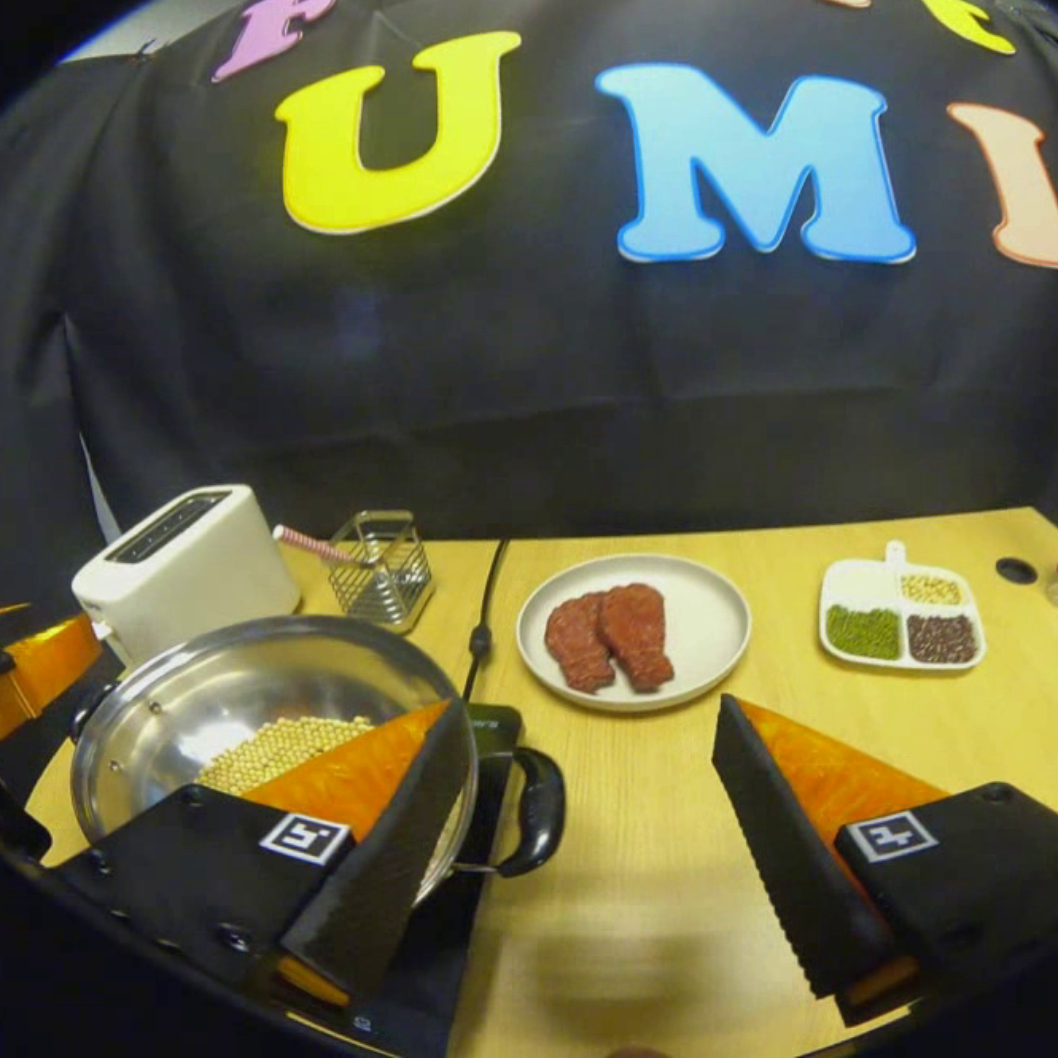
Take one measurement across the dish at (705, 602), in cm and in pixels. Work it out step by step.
Real size ≈ 20.5 cm
Edges: (517, 633), (750, 633)
Size in pixels = 750 - 517 = 233 px
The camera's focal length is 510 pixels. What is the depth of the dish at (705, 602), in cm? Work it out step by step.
Distance = focal length · real size / size in pixels = 510 · 20.5 / 233 = 44.9 cm
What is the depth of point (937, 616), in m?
0.391
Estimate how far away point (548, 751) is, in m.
0.336
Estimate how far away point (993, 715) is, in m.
0.282
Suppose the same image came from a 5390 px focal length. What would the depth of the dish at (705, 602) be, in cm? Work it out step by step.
Distance = focal length · real size / size in pixels = 5390 · 20.5 / 233 = 474.2 cm
